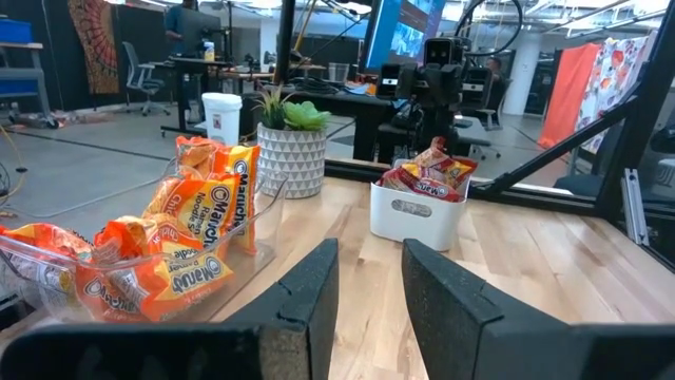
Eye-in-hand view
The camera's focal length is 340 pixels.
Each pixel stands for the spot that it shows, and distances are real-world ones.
Prompt: What's the straight distance from the spot at pixel (206, 27) over to the spot at pixel (402, 127)?
Response: 425.5 centimeters

Prompt: What's the straight distance from the spot at pixel (120, 236) over to the spot at pixel (239, 54)?
Response: 539.5 centimeters

Prompt: What's the straight distance from the spot at pixel (226, 239) over to the spot at pixel (640, 316)?
Response: 47.4 centimeters

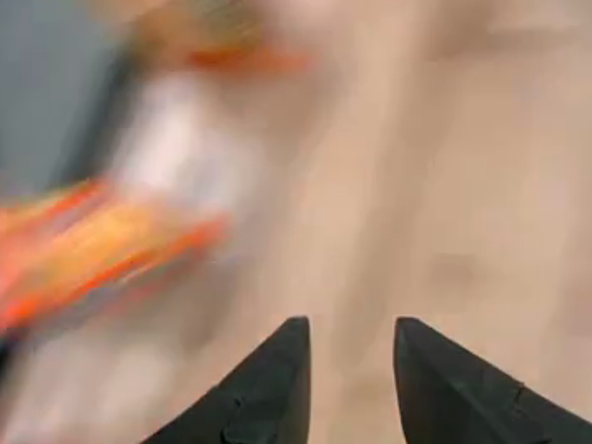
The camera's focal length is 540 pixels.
Prompt: What's the straight distance from the spot at pixel (379, 306) over to the spot at pixel (231, 363)?
Response: 9.3 centimeters

Prompt: What's the straight distance from the spot at pixel (404, 155) over to the spot at pixel (374, 350)?
Response: 11.6 centimeters

Prompt: What's the straight distance from the spot at pixel (15, 275) over to the spot at pixel (571, 200)?
Response: 27.9 centimeters

